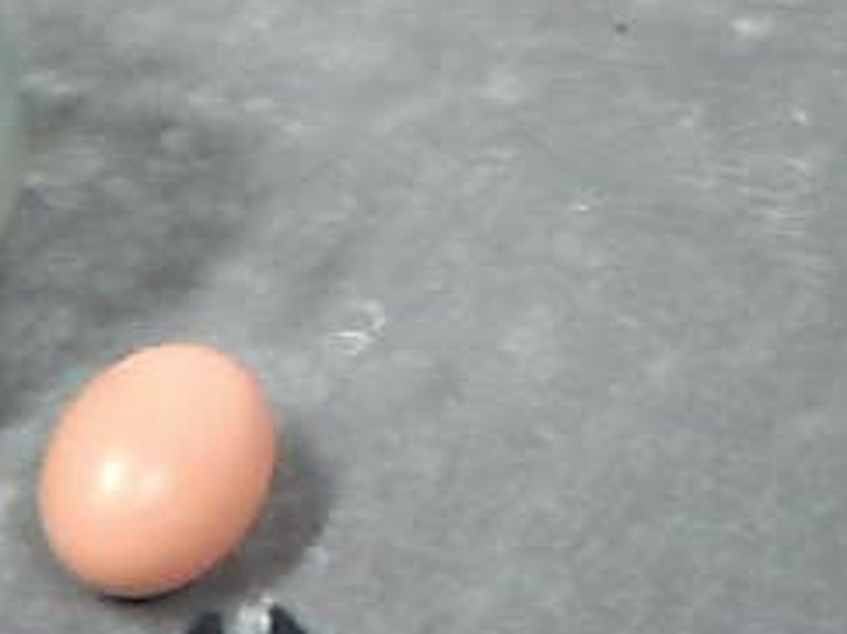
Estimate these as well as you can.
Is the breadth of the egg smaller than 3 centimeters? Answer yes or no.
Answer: no
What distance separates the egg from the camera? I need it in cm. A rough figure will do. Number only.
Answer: 29
